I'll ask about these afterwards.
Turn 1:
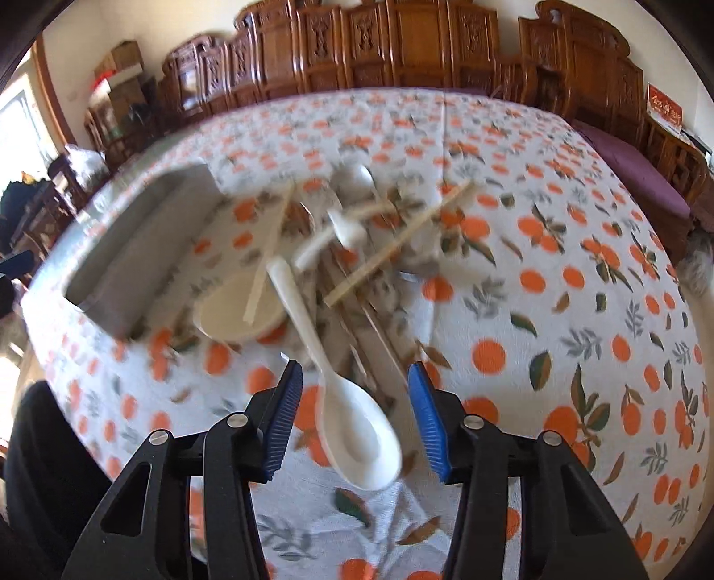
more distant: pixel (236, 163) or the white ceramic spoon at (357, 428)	pixel (236, 163)
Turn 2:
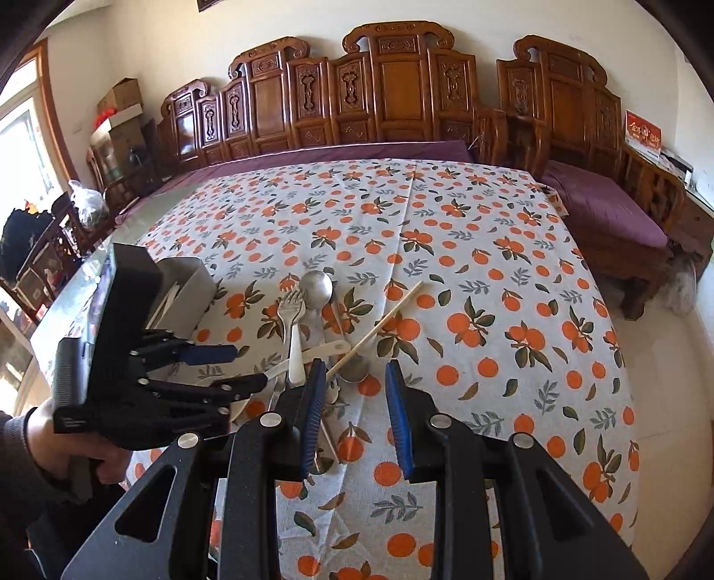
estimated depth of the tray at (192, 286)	311 millimeters
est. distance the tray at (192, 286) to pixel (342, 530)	320 millimeters
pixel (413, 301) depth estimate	308 millimeters
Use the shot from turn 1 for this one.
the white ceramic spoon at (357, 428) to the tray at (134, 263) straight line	222 millimeters
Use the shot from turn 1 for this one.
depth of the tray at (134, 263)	180 millimeters
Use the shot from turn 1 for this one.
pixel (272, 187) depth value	281 millimeters
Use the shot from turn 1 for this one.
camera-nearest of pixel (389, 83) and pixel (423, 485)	pixel (423, 485)
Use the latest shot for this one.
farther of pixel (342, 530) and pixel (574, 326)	pixel (574, 326)
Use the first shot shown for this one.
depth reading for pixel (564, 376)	125 millimeters
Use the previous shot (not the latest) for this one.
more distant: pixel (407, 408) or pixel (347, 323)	pixel (347, 323)
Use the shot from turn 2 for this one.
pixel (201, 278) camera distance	327 millimeters
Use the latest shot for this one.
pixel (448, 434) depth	72 millimeters
